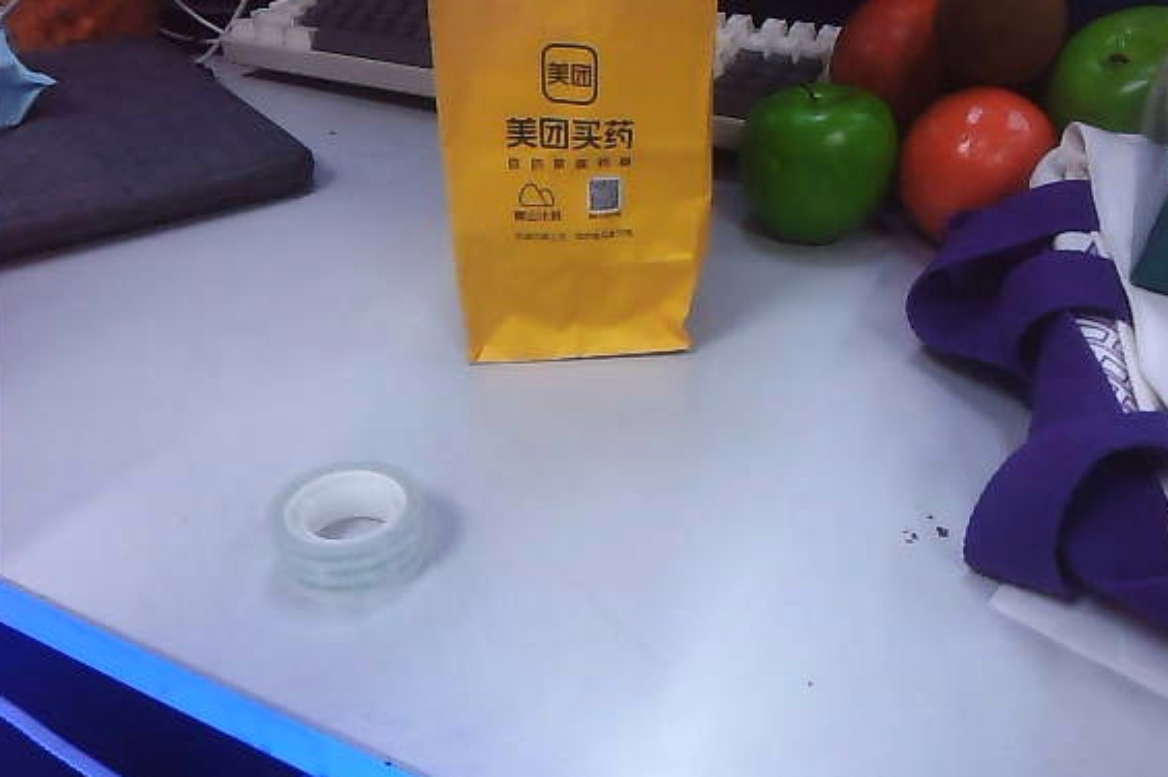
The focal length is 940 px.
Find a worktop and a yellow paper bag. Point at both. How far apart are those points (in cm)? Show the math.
Worktop: pixel (776, 647), depth ≈ 27.8 cm
Yellow paper bag: pixel (573, 151), depth ≈ 34.2 cm
Gap in the image plane ≈ 18.0 cm
Depth gap = 34.2 - 27.8 = 6.4 cm
Straight-line distance = √(gap in the image plane² + depth gap²) = √(18.0² + 6.4²) = 19.1 cm
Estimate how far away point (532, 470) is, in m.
0.340
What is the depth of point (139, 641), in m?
0.271
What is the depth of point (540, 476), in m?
0.338
